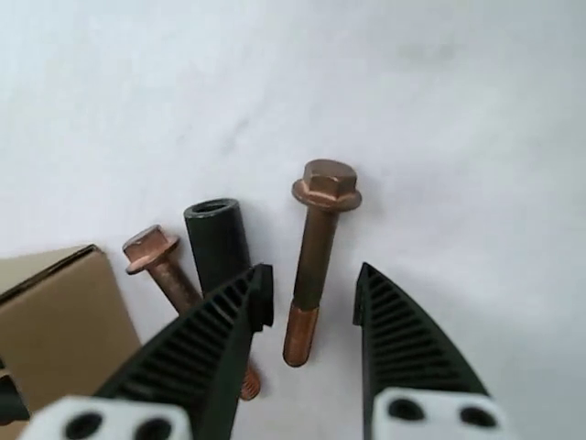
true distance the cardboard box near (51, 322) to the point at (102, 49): 97 millimeters
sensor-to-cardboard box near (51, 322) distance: 141 millimeters
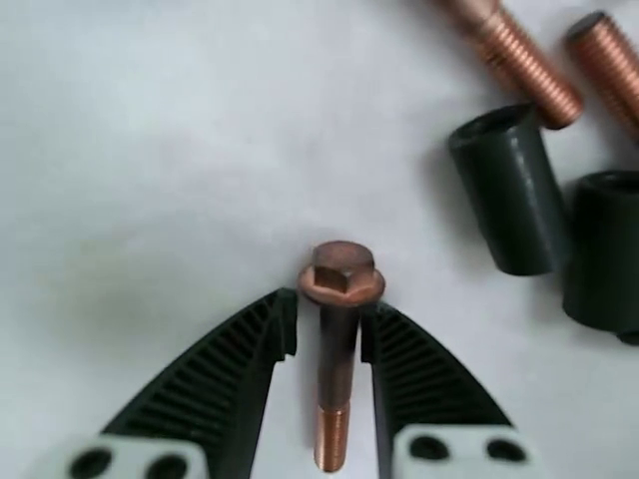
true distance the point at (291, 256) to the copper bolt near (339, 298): 21 millimeters
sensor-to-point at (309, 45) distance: 107 millimeters
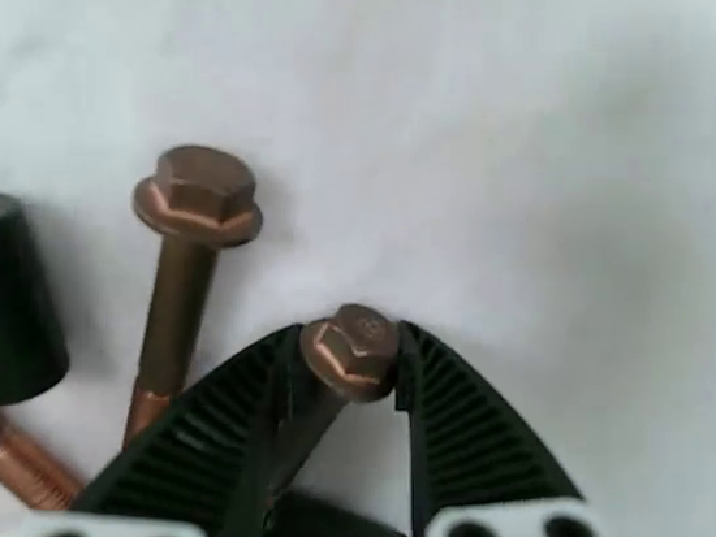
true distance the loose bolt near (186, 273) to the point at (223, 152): 24 millimeters
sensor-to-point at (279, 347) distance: 121 millimeters
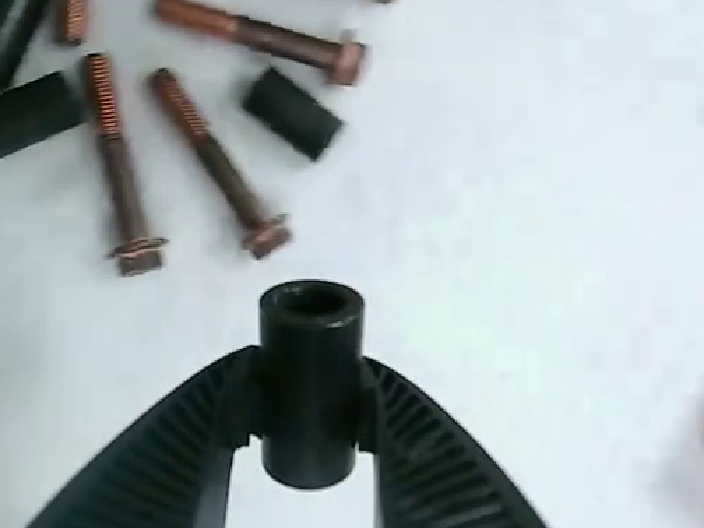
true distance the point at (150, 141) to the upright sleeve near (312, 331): 128 millimeters
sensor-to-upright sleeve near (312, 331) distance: 121 millimeters
